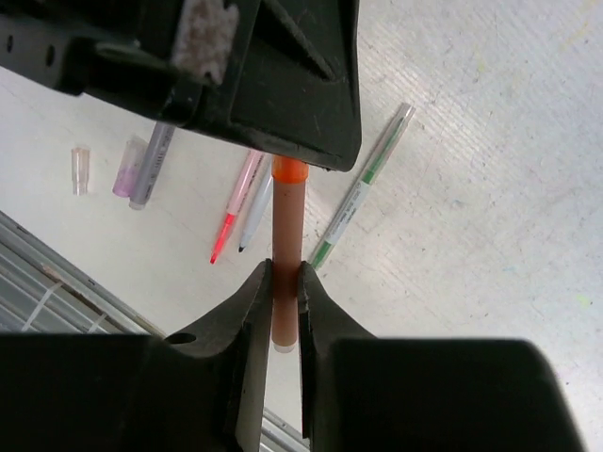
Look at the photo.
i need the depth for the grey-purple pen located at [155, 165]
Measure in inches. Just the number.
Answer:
9.8
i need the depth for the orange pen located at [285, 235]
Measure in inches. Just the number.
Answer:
5.0
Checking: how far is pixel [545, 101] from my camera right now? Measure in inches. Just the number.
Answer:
8.4
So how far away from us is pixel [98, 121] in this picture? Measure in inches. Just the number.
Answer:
9.9
